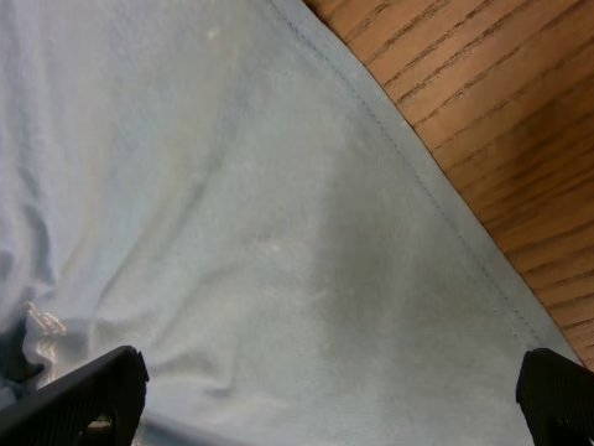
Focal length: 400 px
Point x=296, y=26 is at a depth of 0.157 m.
Point x=557, y=24 has a depth from the camera of 0.121 m.
The range from the camera to point x=527, y=290 is 0.148 m.
The 3D distance between point x=557, y=24 and point x=12, y=196 comes to 0.295 m.
A string stretched from point x=238, y=317 to point x=84, y=129 would measure 0.127 m.
Point x=238, y=317 lies at roughly 0.212 m from the camera.
